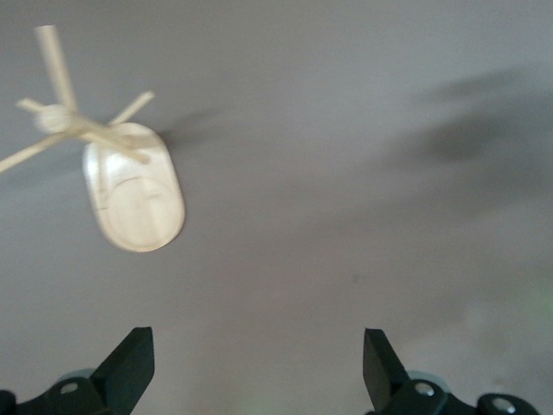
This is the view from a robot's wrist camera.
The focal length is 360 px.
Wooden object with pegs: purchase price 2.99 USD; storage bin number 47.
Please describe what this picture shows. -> A light wooden stand with several protruding pegs and a rounded oblong base is seen from above on a plain grey surface, with two black gripper fingers at the bottom of the view.
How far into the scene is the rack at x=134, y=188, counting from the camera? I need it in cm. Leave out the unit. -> 60.7
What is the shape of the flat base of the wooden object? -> An oblong with rounded ends.
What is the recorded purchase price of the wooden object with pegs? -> The recorded purchase price is 2.99 USD.
